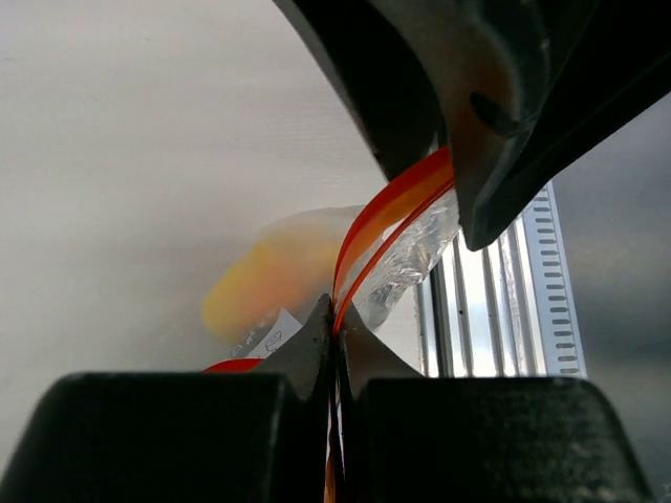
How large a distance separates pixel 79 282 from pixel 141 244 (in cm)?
5.6

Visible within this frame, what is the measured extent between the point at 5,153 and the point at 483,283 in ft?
1.44

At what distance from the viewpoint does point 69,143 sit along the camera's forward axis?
1.185ft

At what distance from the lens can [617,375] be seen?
14.69 inches

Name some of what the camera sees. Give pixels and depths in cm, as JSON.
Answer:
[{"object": "orange-red zipper", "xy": [394, 204], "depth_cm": 13.5}]

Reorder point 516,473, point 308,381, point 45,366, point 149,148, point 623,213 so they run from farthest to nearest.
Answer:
point 623,213 > point 149,148 > point 45,366 > point 308,381 > point 516,473

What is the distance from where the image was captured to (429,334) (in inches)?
14.20

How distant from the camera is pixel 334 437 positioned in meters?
0.09

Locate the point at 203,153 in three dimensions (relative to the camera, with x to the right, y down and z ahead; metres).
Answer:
(-0.125, -0.093, 0.377)

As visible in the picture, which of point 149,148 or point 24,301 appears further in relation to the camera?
point 149,148

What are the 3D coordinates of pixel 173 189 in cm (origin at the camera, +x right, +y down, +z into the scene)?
(-14.7, -5.8, 36.3)

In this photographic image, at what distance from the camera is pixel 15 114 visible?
14.20 inches

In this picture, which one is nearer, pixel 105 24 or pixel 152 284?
pixel 152 284

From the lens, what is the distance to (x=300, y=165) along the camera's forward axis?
387 mm

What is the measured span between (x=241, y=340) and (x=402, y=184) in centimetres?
24.6

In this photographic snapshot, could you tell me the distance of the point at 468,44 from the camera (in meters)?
0.06

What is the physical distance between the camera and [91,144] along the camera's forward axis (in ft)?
1.19

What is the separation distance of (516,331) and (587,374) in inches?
2.98
